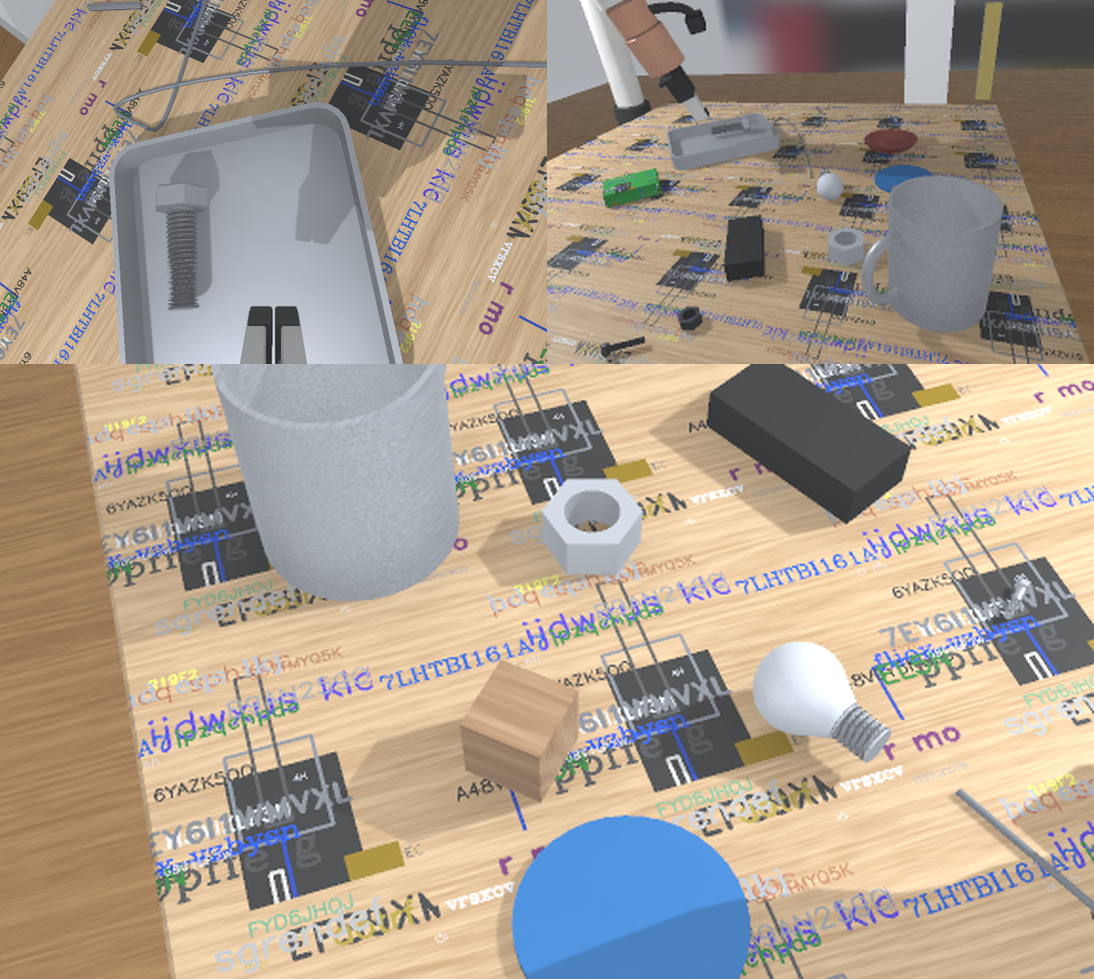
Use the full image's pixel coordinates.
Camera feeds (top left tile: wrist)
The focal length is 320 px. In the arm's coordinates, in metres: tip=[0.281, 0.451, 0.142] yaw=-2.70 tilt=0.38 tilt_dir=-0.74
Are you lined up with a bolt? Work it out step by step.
Bolt: at (182, 238)
Spot straight below the gripper: (288, 314)
Offset right in the image ≈ -0.064 m
Offset up in the image ≈ 0.047 m
Image right, in the arm's axes = (cos(yaw), sin(yaw)) = (cos(-2.70), sin(-2.70)) = (-0.904, -0.427)
Image up, in the arm's axes = (-sin(yaw), cos(yaw)) = (0.427, -0.904)
Move = offset right × image right + offset up × image up = -0.064 × (-0.904, -0.427) + 0.047 × (0.427, -0.904) = (0.078, -0.015) m
New position = tip + move = (0.281, 0.451) + (0.078, -0.015) = (0.359, 0.436) m
Distance to move = √(0.078² + (-0.015)²) = 0.079 m
Lined up (within 0.02 m)? 0.079 ≥ 0.02, so no
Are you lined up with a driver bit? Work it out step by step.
Driver bit: at (115, 6)
Spot straight below the gripper: (288, 314)
Offset right in the image ≈ -0.145 m
Offset up in the image ≈ 0.243 m
Image right, in the arm's axes = (cos(yaw), sin(yaw)) = (cos(-2.70), sin(-2.70)) = (-0.904, -0.427)
Image up, in the arm's axes = (-sin(yaw), cos(yaw)) = (0.427, -0.904)
Move = offset right × image right + offset up × image up = -0.145 × (-0.904, -0.427) + 0.243 × (0.427, -0.904) = (0.235, -0.158) m
New position = tip + move = (0.281, 0.451) + (0.235, -0.158) = (0.516, 0.293) m
Distance to move = √(0.235² + (-0.158)²) = 0.283 m
Lined up (within 0.02 m)? 0.283 ≥ 0.02, so no
